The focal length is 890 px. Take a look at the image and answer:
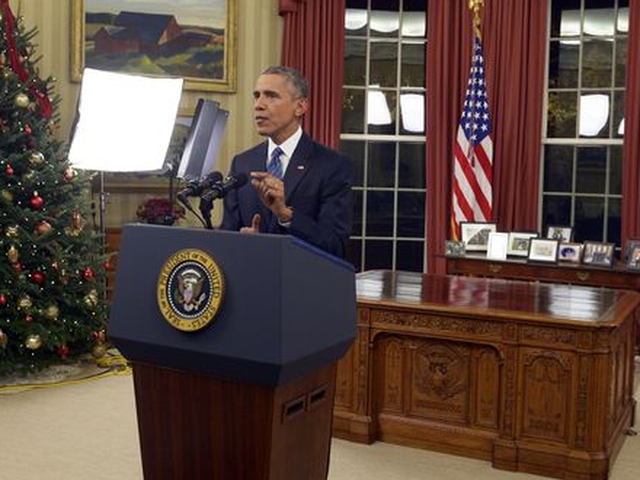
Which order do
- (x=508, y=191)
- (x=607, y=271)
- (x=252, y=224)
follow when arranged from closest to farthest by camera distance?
(x=252, y=224) → (x=607, y=271) → (x=508, y=191)

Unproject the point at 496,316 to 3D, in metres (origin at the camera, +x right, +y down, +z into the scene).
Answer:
(0.79, 0.34, 4.01)

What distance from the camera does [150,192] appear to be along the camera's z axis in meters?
7.24

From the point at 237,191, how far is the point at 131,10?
509cm

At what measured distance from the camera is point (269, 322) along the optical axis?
178cm

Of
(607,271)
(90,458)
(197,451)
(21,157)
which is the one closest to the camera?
(197,451)

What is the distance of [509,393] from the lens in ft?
13.2

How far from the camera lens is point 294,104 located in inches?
95.0

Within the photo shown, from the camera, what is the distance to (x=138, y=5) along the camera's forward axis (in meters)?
7.24

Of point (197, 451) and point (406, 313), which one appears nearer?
point (197, 451)

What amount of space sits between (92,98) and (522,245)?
12.2 feet

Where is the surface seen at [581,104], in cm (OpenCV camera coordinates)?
(223, -116, 771)

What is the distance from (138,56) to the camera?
727 cm

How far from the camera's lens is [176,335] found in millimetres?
1883

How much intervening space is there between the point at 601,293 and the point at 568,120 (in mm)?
3286

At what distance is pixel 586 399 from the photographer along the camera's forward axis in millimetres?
3884

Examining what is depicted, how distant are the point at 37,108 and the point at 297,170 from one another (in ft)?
11.6

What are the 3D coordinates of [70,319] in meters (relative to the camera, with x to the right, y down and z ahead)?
(-1.58, 0.50, 5.56)

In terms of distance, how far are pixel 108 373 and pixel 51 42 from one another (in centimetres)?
279

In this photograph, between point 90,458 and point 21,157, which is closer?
point 90,458

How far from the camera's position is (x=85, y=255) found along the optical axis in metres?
5.76

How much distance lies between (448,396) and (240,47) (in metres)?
4.42

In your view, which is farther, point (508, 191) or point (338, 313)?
point (508, 191)
